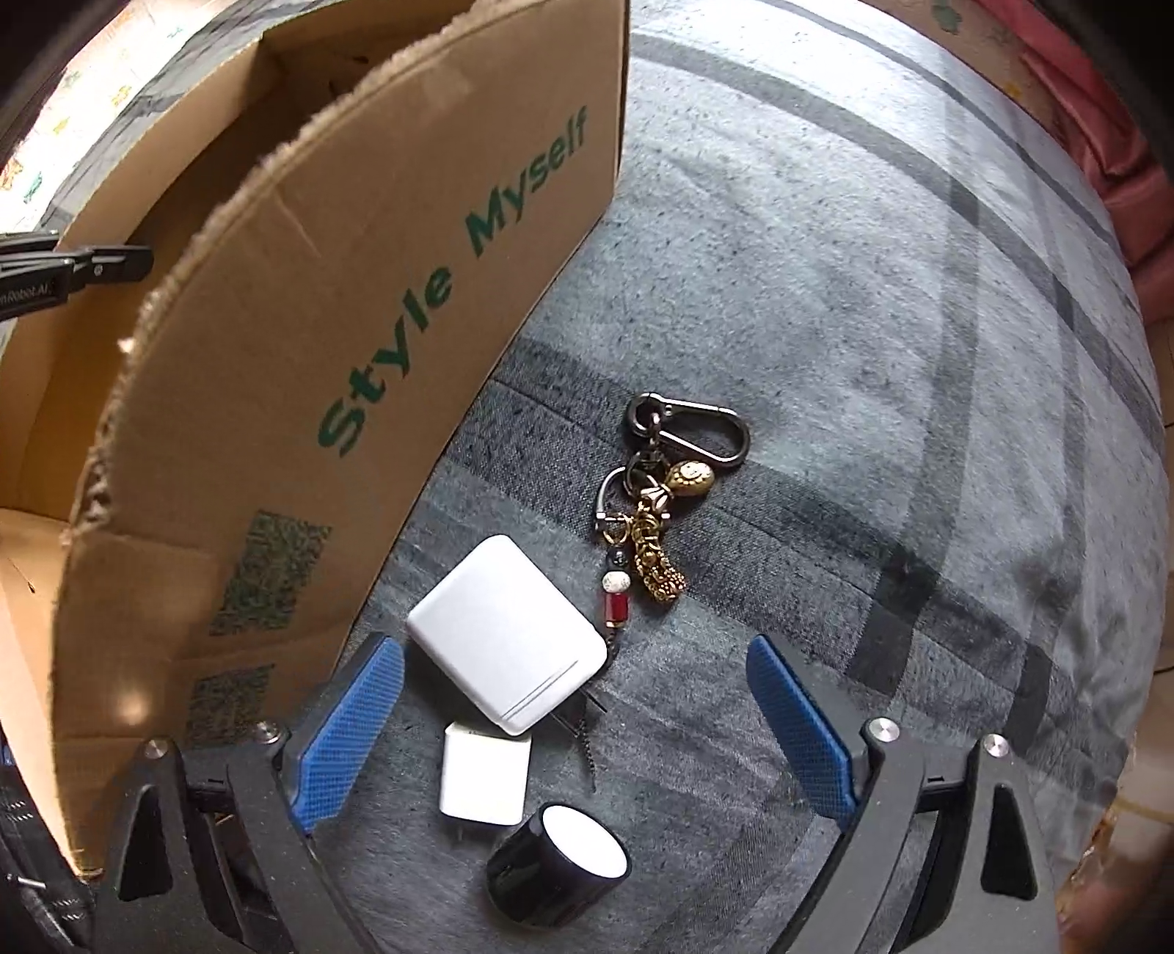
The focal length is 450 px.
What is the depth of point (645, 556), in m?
0.143
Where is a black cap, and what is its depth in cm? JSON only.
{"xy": [560, 862], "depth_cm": 10.5}
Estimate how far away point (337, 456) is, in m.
0.096
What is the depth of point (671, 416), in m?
0.152
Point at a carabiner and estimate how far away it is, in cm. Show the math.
Pixel: (662, 409)
Edges: (630, 402), (749, 448)
Size in pixels = sqrt((749 - 630)^2 + (448 - 402)^2) = 128 px
True size ≈ 4.5 cm
Depth = focal length * true size / size in pixels = 450 * 4.5 / 128 = 15.8 cm
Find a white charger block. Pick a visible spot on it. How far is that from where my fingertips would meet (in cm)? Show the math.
Where the fingertips would meet: at (582, 633), depth ≈ 12.9 cm
White charger block: at (495, 624), depth ≈ 12.5 cm
Ahead = object depth - fingertip depth = 12.5 - 12.9 = -0.4 cm
Right of the fingertips ≈ -2.5 cm
Down from the fingertips ≈ -0.4 cm
Distance = sqrt(ahead^2 + right^2 + down^2) = sqrt((-0.4)^2 + (-2.5)^2 + (-0.4)^2) = 2.6 cm
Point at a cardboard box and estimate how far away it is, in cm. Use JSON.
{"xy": [193, 558], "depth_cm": 6.2}
